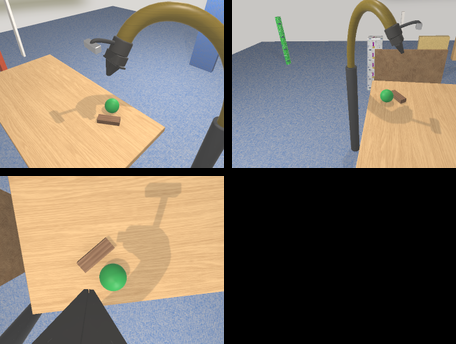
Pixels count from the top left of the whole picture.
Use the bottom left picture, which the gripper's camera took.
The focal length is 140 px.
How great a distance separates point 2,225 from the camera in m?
0.710

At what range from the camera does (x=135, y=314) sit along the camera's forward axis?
145.4 cm

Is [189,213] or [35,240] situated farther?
[189,213]

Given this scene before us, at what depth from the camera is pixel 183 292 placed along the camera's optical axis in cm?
43.2

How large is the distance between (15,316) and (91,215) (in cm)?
145.0

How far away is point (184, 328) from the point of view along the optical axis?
5.105 feet

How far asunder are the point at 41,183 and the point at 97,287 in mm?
316

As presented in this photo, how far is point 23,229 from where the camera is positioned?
1.101 feet

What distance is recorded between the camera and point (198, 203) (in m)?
0.384

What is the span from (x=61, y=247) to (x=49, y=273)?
80 mm

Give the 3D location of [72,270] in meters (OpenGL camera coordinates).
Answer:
(-0.111, -0.029, -0.375)

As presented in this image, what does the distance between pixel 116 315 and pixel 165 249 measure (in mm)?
1190

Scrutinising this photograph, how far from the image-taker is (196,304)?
1518 millimetres

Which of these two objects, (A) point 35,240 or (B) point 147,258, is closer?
(A) point 35,240

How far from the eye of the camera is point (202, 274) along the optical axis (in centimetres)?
42.8

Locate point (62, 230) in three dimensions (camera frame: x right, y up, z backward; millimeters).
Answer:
(-133, 79, -350)
